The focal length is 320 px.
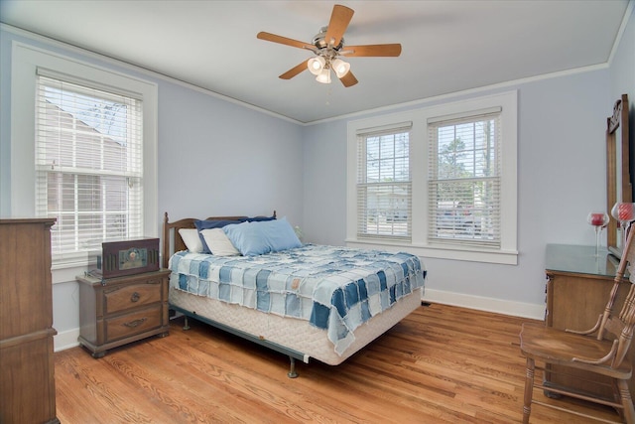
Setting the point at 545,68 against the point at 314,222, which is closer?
the point at 545,68

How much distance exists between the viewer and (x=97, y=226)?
2988mm

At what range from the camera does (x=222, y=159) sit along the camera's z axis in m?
4.05

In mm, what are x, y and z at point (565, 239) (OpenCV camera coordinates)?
(2589, 291, 3318)

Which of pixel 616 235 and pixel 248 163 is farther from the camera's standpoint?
pixel 248 163

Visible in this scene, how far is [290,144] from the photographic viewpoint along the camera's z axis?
5133mm

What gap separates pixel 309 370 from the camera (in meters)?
2.40

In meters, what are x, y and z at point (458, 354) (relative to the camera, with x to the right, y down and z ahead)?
(1.17, 1.18, 2.62)

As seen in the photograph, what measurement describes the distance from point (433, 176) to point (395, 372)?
8.54ft

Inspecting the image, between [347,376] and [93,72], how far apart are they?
3.41 meters

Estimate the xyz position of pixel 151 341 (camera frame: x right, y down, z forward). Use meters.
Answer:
(-1.52, 1.18, 2.90)

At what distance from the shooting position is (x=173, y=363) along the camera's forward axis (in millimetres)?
2482

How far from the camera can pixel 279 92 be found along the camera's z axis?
12.9 ft

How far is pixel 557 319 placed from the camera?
2012 mm

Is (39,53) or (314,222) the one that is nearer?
(39,53)

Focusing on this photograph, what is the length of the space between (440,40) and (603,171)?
2.14 m

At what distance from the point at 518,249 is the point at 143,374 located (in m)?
3.81

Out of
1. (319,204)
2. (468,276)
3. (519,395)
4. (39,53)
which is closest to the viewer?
(519,395)

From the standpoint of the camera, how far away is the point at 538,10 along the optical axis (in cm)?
227

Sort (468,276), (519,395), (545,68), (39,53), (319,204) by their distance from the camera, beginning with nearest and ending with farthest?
1. (519,395)
2. (39,53)
3. (545,68)
4. (468,276)
5. (319,204)

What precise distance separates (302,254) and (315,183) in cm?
213

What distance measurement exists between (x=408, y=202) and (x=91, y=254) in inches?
143

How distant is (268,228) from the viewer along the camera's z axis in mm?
3662
